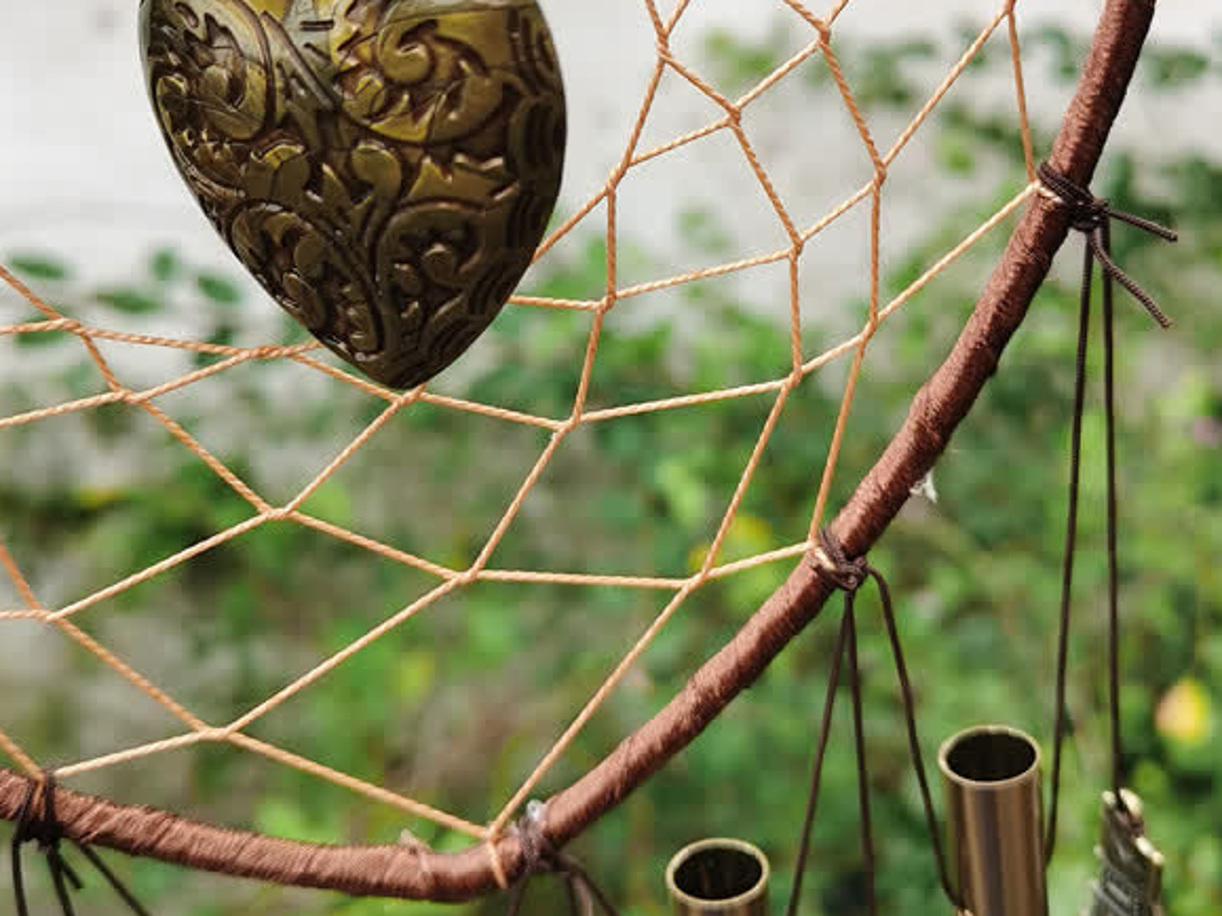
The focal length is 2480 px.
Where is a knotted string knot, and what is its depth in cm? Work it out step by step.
Location: (1098, 229)
Edge pixels: (1043, 161), (1168, 326)
Apparent size = √((1168 − 1043)² + (326 − 161)²) = 207 px
Physical size ≈ 1.9 cm
Distance from the camera = focal length × physical size ÷ apparent size = 2480 × 1.9 ÷ 207 = 22.8 cm
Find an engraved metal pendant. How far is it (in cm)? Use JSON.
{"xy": [353, 96], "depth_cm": 20.5}
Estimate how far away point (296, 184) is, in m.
0.210
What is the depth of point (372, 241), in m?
0.211
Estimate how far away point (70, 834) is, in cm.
23.9
